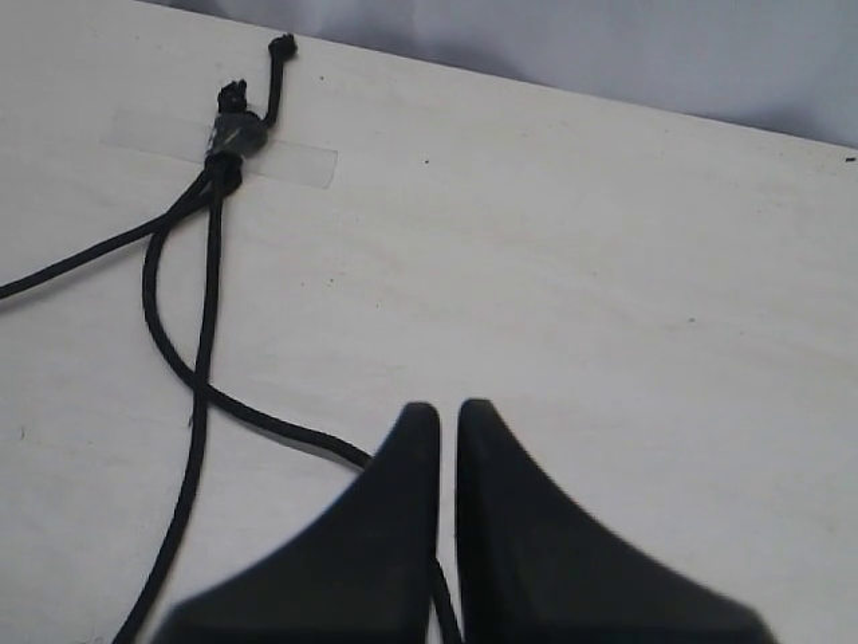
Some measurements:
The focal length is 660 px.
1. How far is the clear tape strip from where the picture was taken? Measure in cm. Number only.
41.6
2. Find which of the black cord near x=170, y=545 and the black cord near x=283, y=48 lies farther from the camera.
black cord near x=283, y=48
